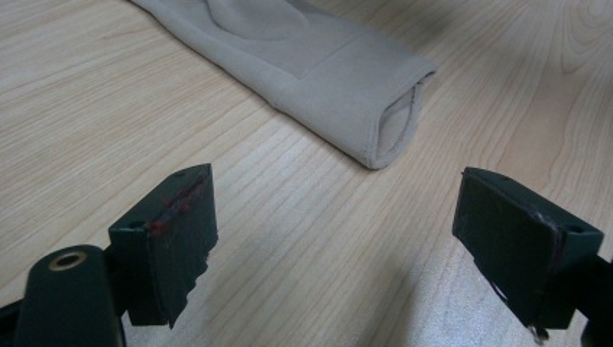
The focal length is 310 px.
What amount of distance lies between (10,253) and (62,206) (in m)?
0.021

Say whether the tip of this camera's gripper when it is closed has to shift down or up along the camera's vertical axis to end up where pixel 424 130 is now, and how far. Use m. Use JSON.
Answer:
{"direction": "up", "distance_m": 0.029}

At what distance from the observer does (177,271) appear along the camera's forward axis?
0.230 ft

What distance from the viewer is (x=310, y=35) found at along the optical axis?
0.646 ft

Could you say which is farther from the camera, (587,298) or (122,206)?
(122,206)

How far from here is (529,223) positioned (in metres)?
0.068

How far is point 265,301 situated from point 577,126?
18.3 centimetres

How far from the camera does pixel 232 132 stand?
0.148 metres

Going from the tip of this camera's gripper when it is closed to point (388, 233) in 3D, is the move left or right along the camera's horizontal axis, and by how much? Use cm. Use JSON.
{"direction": "right", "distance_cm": 2.2}

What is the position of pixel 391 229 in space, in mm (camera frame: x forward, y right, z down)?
(124, 33, 22)

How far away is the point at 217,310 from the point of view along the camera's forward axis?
0.336ft

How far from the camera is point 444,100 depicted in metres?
0.172

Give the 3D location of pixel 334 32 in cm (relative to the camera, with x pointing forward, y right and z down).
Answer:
(20.1, 1.8, -9.1)

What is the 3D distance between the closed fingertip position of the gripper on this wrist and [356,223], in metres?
0.019

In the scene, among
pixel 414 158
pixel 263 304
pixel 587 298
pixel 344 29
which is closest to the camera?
pixel 587 298

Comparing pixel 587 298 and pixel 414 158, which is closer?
pixel 587 298

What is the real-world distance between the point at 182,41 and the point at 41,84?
76mm

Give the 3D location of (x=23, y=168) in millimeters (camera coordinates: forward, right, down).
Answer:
(129, -117, -2)

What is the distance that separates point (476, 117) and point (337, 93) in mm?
75

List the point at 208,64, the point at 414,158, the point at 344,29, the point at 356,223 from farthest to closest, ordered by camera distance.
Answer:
the point at 344,29
the point at 208,64
the point at 414,158
the point at 356,223

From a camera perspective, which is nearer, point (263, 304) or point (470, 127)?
point (263, 304)

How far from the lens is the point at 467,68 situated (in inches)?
7.53

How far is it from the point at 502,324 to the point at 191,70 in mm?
182

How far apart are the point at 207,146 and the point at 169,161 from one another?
0.017 metres

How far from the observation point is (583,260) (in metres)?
0.063

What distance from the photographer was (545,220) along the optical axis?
0.065 m

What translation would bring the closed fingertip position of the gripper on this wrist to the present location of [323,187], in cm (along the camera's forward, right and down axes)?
(2.0, -0.3, -0.2)
